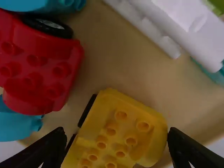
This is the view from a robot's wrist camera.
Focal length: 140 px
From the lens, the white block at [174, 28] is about 5 cm away.
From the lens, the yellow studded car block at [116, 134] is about 9 cm away.
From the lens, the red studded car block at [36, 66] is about 9 cm away.
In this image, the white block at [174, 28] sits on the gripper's right.
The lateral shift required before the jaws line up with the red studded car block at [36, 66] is 5 cm to the left.
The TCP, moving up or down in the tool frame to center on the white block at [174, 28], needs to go 7 cm up.
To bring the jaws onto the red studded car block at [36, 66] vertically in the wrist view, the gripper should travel 5 cm up.
